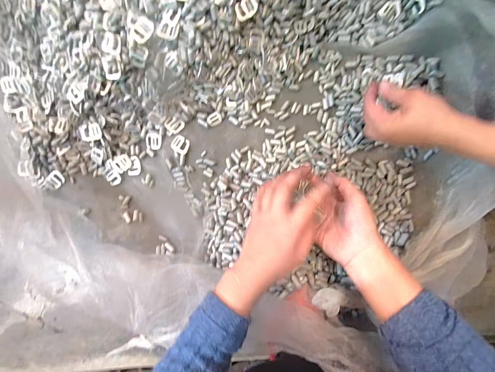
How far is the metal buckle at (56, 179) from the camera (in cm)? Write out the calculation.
Opposite edges: (58, 171), (45, 185)
Actual span ≈ 3.7 cm
Apparent span = √((58 - 45)² + (185 - 171)²) = 19 px
Focal length ≈ 260 px
Distance = focal length × actual span / apparent span = 260 × 3.7 / 19 = 50.6 cm
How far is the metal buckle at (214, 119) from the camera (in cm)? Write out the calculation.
Opposite edges: (207, 123), (221, 115)
Actual span ≈ 2.9 cm
Apparent span = √((221 - 207)² + (123 - 115)²) = 16 px
Distance = focal length × actual span / apparent span = 260 × 2.9 / 16 = 47.1 cm
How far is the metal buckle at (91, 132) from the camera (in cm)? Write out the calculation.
Opposite edges: (79, 132), (102, 132)
Actual span ≈ 4.0 cm
Apparent span = 102 - 79 = 23 px
Distance = focal length × actual span / apparent span = 260 × 4.0 / 23 = 45.2 cm
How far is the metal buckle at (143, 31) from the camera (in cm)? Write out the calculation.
Opposite edges: (150, 20), (134, 40)
Actual span ≈ 3.7 cm
Apparent span = √((150 - 134)² + (40 - 20)²) = 26 px
Distance = focal length × actual span / apparent span = 260 × 3.7 / 26 = 37.0 cm
